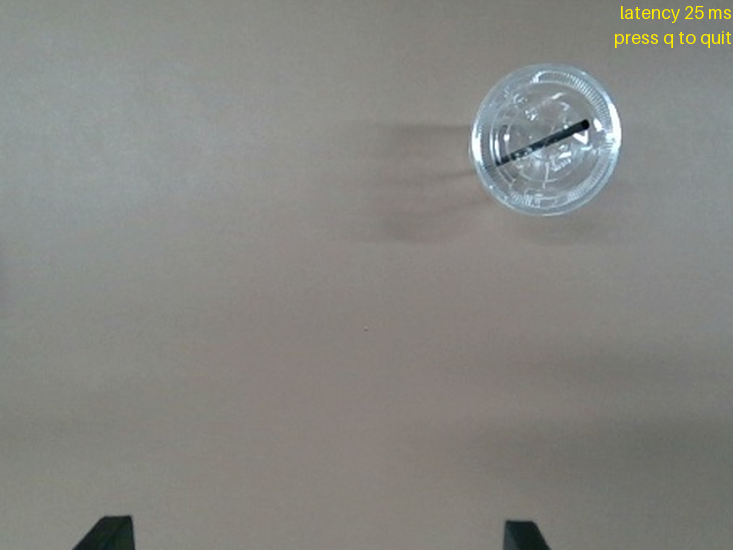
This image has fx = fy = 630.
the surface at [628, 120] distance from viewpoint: 55 cm.
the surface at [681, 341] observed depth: 57 cm.
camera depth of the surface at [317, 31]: 55 cm.
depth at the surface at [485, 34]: 55 cm.
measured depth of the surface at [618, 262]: 56 cm.
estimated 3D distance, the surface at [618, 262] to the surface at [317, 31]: 33 cm.
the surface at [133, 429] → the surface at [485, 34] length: 48 cm.
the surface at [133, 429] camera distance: 59 cm.
